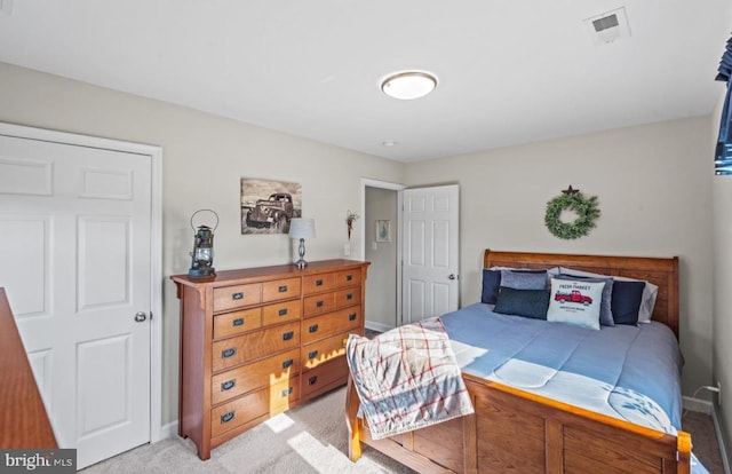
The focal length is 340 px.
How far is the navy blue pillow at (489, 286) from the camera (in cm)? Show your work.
Endpoints: (491, 269), (490, 304)
Physical size ≈ 37.4 cm
Apparent size = sqrt((491 - 490)^2 + (304 - 269)^2) = 35 px
Distance from the camera = focal length * physical size / apparent size = 340 * 37.4 / 35 = 363.3 cm
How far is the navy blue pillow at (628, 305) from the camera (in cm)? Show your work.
Endpoints: (628, 280), (628, 325)
Physical size ≈ 36.9 cm
Apparent size = 325 - 280 = 45 px
Distance from the camera = focal length * physical size / apparent size = 340 * 36.9 / 45 = 278.8 cm
